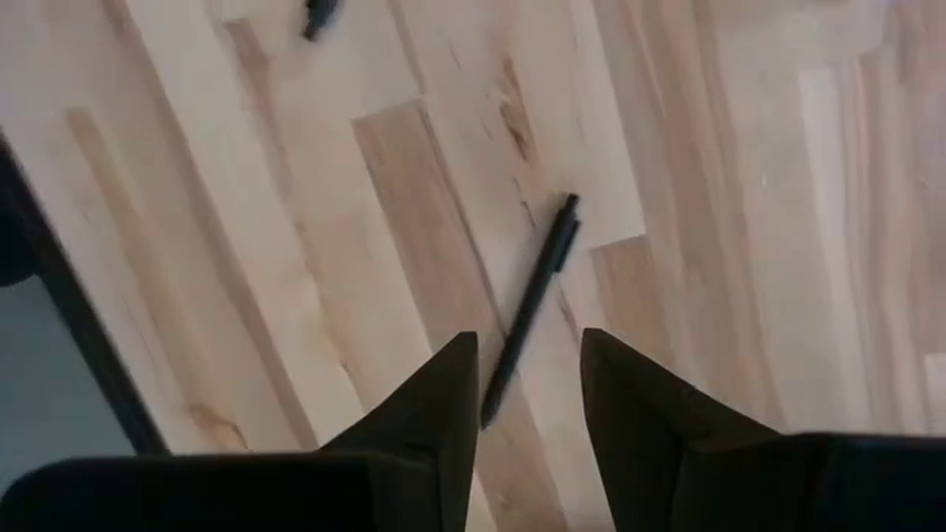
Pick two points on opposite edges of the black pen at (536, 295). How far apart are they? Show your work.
True size: about 14.4 cm
Endpoints: (482, 427), (577, 196)
Size in the image = sqrt((577 - 482)^2 + (427 - 196)^2) = 250 px
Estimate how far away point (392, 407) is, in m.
0.069
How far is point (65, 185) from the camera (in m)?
0.262
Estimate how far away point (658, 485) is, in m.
0.067
